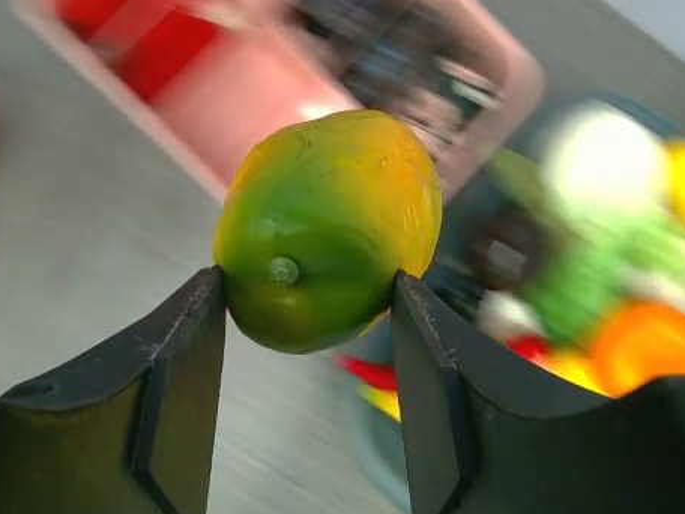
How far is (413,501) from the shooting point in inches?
4.86

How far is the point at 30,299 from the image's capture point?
458 millimetres

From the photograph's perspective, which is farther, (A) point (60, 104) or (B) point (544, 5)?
(B) point (544, 5)

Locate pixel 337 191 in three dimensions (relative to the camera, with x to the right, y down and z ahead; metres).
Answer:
(-0.001, -0.015, 0.134)

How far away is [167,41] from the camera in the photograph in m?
0.410

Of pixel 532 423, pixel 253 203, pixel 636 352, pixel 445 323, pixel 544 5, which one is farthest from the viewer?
pixel 544 5

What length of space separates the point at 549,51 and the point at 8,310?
515 millimetres

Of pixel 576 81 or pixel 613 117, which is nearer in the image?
pixel 613 117

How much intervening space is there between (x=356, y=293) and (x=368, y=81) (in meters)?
0.330

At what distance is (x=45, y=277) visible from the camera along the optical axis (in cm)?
46.0

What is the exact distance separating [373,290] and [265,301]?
2.5cm

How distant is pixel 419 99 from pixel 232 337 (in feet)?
0.794

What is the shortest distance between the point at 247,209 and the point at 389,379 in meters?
0.307

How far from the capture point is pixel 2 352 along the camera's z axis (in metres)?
0.455

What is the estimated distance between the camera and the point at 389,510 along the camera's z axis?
513 mm

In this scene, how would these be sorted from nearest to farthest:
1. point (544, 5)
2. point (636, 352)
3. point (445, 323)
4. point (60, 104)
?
point (445, 323)
point (636, 352)
point (60, 104)
point (544, 5)

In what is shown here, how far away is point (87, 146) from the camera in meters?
0.464

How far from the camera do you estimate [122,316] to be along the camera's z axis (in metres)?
0.471

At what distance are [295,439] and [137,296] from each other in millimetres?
175

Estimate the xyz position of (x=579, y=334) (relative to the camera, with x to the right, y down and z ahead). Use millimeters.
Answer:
(178, 58, 454)

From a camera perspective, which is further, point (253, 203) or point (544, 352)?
point (544, 352)

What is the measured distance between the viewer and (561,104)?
53.6 centimetres

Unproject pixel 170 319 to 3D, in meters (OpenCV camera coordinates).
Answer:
(-0.031, 0.011, 0.107)
